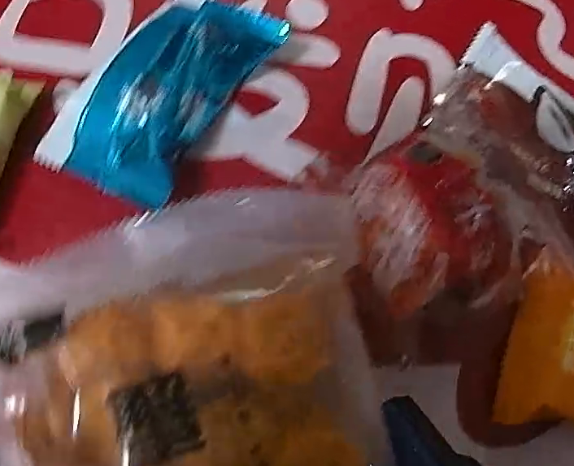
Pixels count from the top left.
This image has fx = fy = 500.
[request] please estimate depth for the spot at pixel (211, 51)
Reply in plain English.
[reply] It's roughly 5.6 inches from the lens.
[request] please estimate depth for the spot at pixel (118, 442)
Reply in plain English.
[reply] It's roughly 3.3 inches from the lens.
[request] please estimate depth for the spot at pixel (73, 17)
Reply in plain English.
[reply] It's roughly 6.6 inches from the lens.
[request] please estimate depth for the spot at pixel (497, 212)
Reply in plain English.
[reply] It's roughly 5.0 inches from the lens.
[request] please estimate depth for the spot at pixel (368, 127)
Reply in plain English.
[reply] It's roughly 6.3 inches from the lens.
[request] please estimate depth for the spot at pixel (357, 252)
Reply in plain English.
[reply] It's roughly 4.6 inches from the lens.
